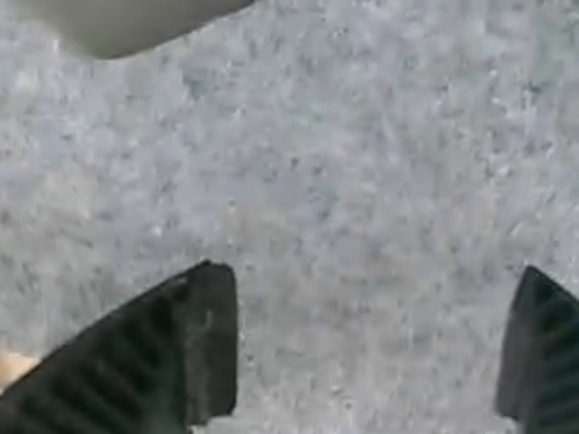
### What distance is the spot at pixel (482,92) from the camera at in cm?
Roughly 20.6 cm

### farther from camera: the spot at pixel (401,174) or the spot at pixel (537,348)?
The spot at pixel (401,174)

### What distance separates the spot at pixel (444,217) from the camera in cm?
Roughly 22.1 cm

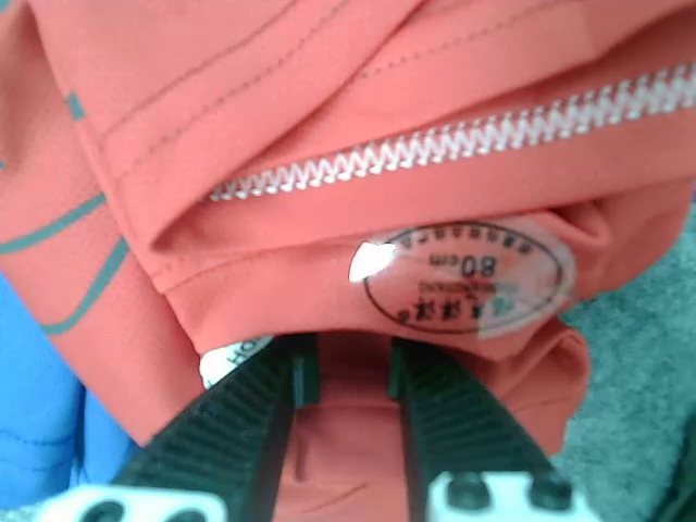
### What distance is the spot at pixel (524,243) from the camera at in cm?
Roughly 8.5 cm

### farther from camera: the spot at pixel (125,315) or the spot at pixel (387,115)?
The spot at pixel (125,315)

### What distance separates the spot at pixel (398,146) from the camera in cm?
Roughly 8.0 cm

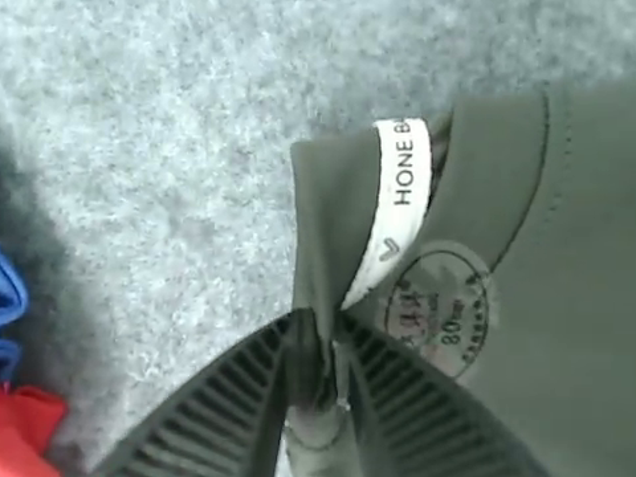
### What distance is the spot at pixel (263,396) from the camera at in cm?
Roughly 10.2 cm

### What distance separates the spot at pixel (228,202) from the camera in cm?
Roughly 13.4 cm

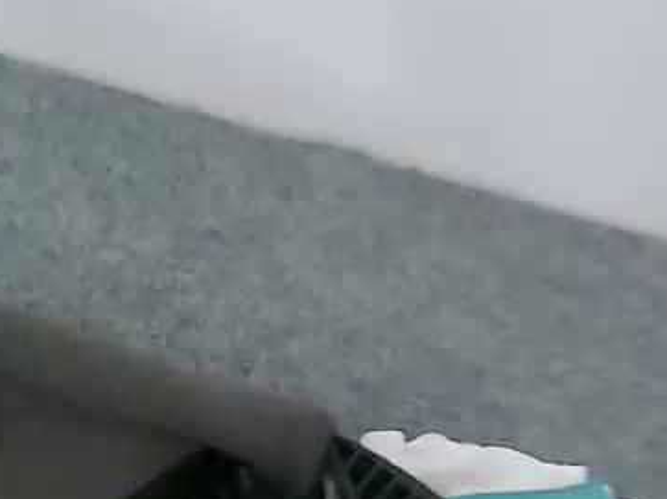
### What distance is the spot at pixel (561,328) from the camera at in cm?
Roughly 48.0 cm

### What distance separates the spot at pixel (26,122) from the camera in cm?
Roughly 46.6 cm

